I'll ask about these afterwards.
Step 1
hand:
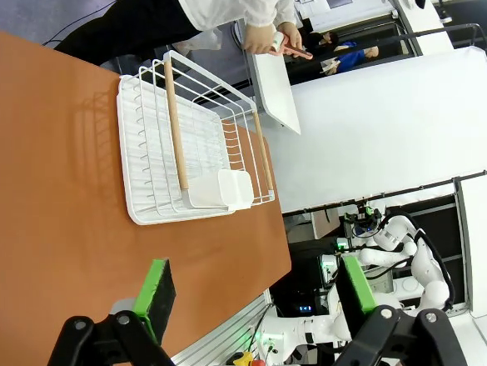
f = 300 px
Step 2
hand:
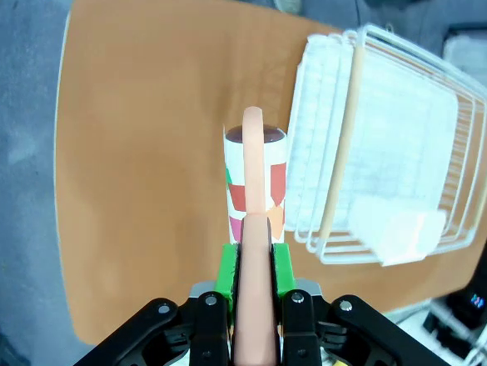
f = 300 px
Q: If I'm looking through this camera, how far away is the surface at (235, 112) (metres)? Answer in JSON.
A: {"result_m": 0.43}
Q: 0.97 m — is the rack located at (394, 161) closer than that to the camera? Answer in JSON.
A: {"result": true}
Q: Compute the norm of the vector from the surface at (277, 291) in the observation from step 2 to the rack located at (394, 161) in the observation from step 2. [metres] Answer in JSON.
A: {"result_m": 0.52}
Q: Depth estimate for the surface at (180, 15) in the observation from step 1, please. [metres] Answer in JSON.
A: {"result_m": 0.77}
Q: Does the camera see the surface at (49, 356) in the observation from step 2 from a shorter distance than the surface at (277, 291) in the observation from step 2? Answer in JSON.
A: {"result": false}
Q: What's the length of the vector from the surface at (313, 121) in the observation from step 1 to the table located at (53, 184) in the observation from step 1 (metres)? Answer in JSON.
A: {"result_m": 1.67}
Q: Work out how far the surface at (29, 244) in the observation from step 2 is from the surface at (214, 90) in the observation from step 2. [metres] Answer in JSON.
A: {"result_m": 1.17}
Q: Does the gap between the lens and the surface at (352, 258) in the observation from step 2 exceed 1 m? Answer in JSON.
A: {"result": false}
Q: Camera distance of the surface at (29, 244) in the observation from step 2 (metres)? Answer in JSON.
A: {"result_m": 1.06}
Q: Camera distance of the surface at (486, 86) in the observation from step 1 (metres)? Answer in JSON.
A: {"result_m": 1.42}
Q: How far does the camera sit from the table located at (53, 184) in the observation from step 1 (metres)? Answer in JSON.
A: {"result_m": 0.40}
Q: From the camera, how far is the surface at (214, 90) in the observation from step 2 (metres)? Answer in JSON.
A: {"result_m": 0.41}
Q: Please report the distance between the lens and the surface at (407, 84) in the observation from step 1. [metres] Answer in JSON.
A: {"result_m": 1.63}
